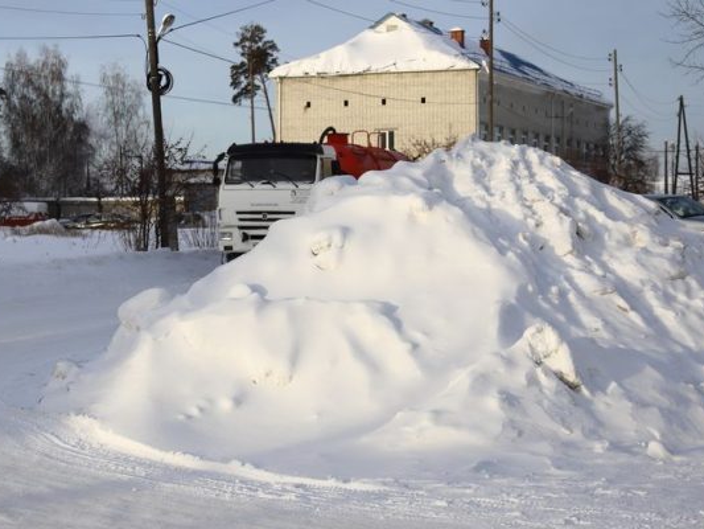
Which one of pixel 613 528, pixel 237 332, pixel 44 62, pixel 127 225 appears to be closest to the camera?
pixel 613 528

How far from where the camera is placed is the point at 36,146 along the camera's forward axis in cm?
7295

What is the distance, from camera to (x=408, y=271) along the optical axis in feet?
29.2

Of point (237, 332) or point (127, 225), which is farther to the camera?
point (127, 225)

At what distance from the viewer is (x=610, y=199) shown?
35.5ft

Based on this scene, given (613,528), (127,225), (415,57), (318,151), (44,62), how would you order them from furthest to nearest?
(44,62), (415,57), (127,225), (318,151), (613,528)

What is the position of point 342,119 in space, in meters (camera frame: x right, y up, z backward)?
(-0.54, 8.27, -57.57)

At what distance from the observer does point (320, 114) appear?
57742 millimetres

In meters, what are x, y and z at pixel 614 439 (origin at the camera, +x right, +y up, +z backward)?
(1.81, -1.21, -7.06)

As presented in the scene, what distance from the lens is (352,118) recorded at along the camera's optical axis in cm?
5760

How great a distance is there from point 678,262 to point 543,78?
5853 centimetres

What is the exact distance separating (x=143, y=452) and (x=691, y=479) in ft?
11.7

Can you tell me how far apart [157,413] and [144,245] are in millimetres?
17803

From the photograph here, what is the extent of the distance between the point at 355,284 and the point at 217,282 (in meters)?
1.49

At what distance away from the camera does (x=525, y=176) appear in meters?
10.4

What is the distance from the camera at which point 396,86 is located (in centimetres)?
5621

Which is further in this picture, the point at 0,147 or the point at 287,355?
the point at 0,147

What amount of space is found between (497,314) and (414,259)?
3.72 ft

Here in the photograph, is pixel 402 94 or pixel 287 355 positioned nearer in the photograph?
pixel 287 355

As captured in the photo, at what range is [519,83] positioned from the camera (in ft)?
198

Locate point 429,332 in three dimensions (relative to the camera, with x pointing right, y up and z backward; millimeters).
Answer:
(624, -547, -8136)

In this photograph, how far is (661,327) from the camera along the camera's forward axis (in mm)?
8890

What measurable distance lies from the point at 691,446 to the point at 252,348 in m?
3.34
